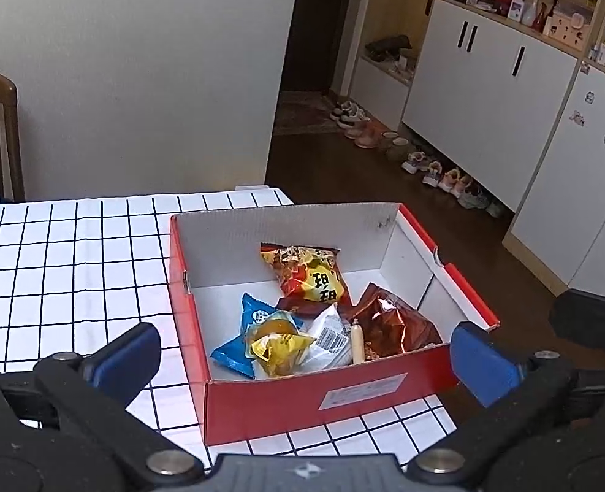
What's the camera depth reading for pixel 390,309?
44.6 cm
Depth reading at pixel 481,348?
11.4 cm
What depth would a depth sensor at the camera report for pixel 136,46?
111.0 cm
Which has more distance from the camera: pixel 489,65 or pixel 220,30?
pixel 489,65
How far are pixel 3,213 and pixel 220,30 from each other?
86.3 cm
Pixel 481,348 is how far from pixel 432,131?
255.4 cm
